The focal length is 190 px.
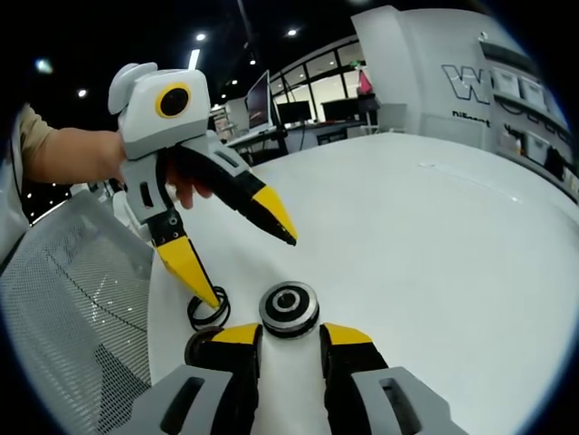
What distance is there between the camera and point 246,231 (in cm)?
26.0

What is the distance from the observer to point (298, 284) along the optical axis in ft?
0.457

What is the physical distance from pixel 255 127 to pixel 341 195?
26.16 inches

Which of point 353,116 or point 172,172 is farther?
point 353,116

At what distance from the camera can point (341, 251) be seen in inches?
7.40

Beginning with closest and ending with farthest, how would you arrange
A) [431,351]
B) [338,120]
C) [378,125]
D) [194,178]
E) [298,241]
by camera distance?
[431,351] < [194,178] < [298,241] < [378,125] < [338,120]

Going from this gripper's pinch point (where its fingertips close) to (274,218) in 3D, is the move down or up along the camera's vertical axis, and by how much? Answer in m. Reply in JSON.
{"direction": "up", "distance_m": 0.070}

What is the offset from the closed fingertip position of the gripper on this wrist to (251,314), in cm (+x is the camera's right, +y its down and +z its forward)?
(-3.8, 0.8, 1.9)

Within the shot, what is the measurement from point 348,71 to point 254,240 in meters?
3.499

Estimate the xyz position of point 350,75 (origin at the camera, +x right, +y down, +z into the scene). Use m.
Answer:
(0.974, -2.565, 2.300)

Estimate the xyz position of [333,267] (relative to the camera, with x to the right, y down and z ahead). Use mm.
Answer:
(38, 35, 172)

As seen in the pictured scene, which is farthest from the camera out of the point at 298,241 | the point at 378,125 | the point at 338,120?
the point at 338,120

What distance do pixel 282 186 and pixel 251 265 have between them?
0.225 m

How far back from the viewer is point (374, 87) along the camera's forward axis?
1.657m

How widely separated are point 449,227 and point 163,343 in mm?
333

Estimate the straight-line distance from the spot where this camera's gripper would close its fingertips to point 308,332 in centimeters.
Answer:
1.3

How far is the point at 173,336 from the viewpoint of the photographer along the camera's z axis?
0.428 ft

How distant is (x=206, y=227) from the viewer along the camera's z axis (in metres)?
0.302

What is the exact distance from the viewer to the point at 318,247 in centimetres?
20.0

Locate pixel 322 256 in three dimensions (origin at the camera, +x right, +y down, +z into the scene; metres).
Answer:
(0.030, 0.026, 0.188)

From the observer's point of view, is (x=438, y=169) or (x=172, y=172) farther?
(x=438, y=169)

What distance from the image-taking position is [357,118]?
6.858 feet

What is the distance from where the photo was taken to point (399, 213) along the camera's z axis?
0.221 metres

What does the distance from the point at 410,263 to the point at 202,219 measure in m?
0.335

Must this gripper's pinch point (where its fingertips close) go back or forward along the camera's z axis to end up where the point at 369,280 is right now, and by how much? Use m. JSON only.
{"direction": "forward", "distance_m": 0.024}

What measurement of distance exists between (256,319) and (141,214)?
0.117 metres

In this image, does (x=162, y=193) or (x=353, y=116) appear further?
(x=353, y=116)
